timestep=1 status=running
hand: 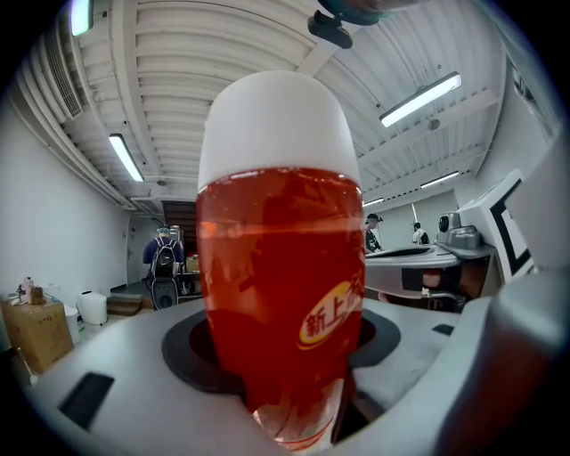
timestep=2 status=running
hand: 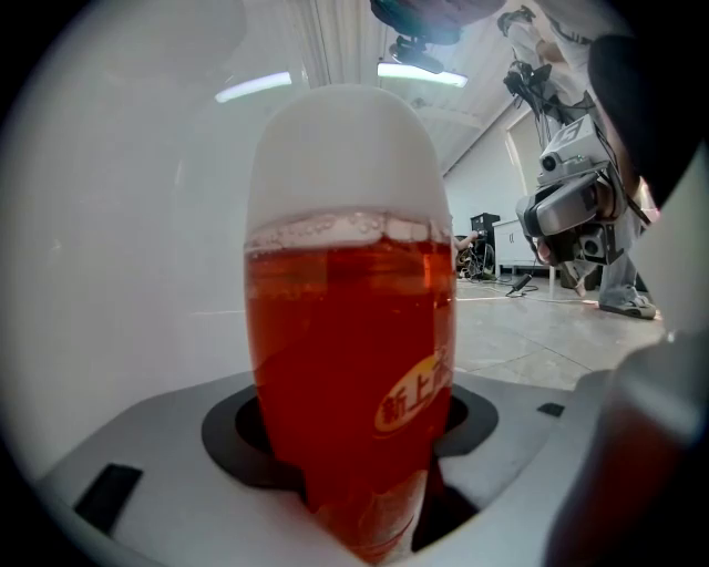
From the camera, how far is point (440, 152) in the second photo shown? It's roughly 3.19 m from the lens.
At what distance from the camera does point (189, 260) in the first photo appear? Roughly 2.79 m from the viewpoint.
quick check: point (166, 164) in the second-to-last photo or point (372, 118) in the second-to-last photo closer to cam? It looks like point (372, 118) in the second-to-last photo is nearer.
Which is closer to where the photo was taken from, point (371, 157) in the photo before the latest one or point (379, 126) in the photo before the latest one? Point (379, 126) in the photo before the latest one is nearer the lens.
